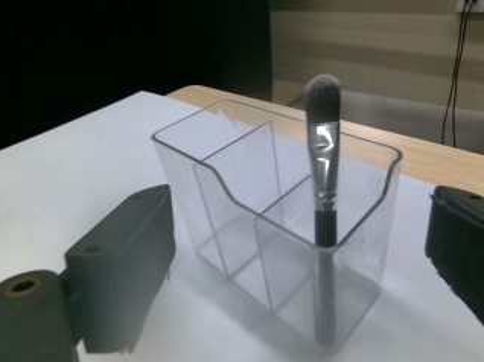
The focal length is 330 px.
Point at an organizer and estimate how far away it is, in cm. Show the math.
Location: (233, 154)
Edges: (243, 290), (294, 118)
Size in the image = sqrt((294 - 243)^2 + (290 - 118)^2) = 179 px
Real size: about 11.1 cm
Distance from the camera = focal length * real size / size in the image = 330 * 11.1 / 179 = 20.5 cm
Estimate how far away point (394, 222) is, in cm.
24.9
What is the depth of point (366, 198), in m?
0.171
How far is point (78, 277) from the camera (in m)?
0.065
